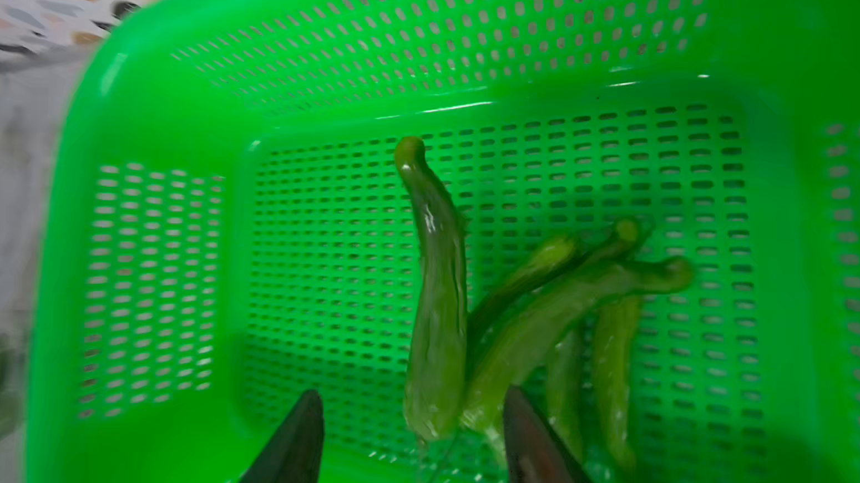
Query: how far in front of the tool tip is the small green pepper near [619, 315], along the approach
Reply in plain English.
Result: Looks like 5.4 centimetres.
Query: Is the green basket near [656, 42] less than 10 centimetres from the gripper's fingertips? Reply YES or NO.
Result: NO.
Query: Which direction and how far sideways to align the fingertips with the small green pepper near [619, 315]? Reply in plain English.
Result: From here, 8.3 centimetres to the right.
